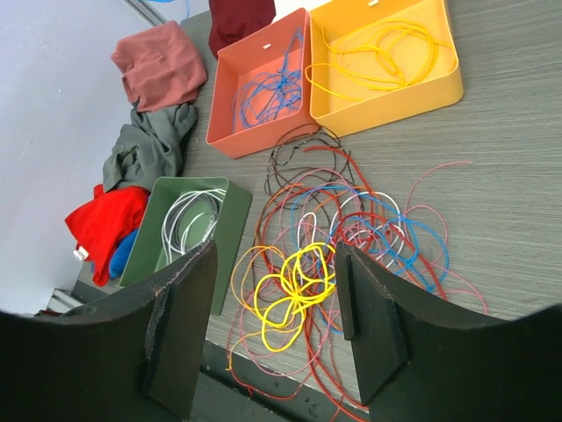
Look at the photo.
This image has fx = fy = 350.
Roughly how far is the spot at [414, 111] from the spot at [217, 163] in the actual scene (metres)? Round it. roughly 0.34 m
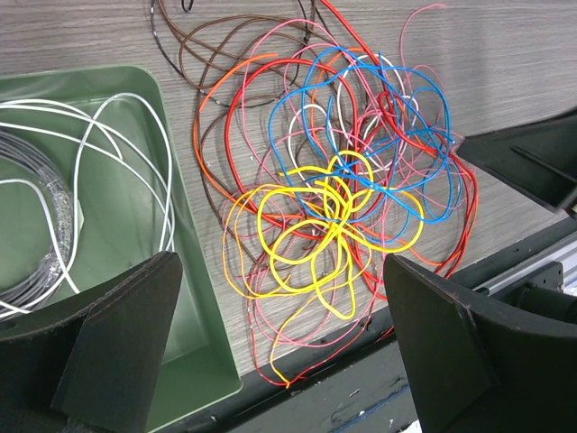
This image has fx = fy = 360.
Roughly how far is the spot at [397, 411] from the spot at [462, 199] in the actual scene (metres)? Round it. roughly 0.24 m
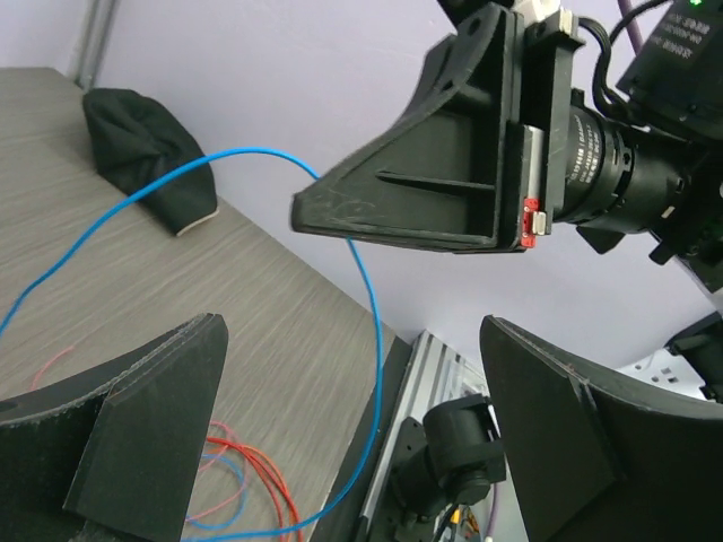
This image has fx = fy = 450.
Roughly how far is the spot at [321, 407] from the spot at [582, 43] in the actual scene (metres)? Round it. roughly 0.45 m
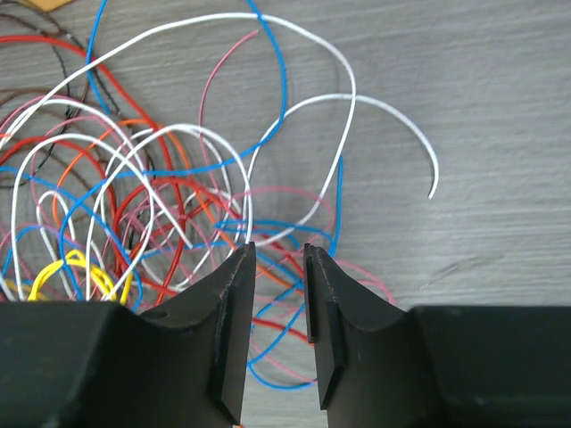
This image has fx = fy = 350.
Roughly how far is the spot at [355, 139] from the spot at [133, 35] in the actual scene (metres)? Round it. roughly 0.16 m
